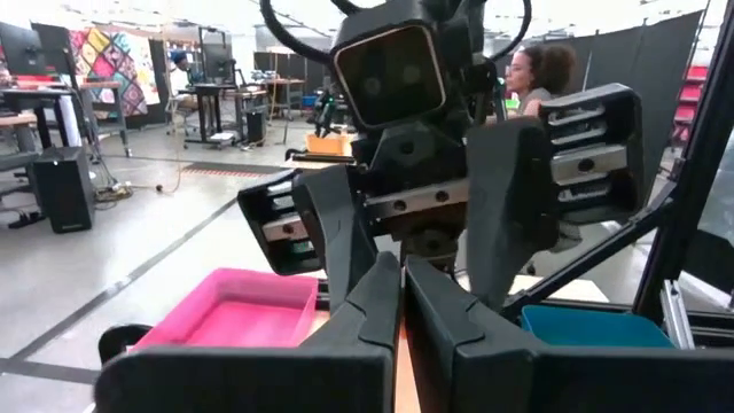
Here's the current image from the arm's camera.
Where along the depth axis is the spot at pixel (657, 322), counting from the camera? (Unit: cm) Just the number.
57.6

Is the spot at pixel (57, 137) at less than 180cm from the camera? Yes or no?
No.

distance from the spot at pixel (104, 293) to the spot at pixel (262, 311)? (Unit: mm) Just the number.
2071

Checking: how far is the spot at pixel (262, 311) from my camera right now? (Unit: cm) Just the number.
63.3

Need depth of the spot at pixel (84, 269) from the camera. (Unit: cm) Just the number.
240.1

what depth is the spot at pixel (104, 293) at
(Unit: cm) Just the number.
215.7

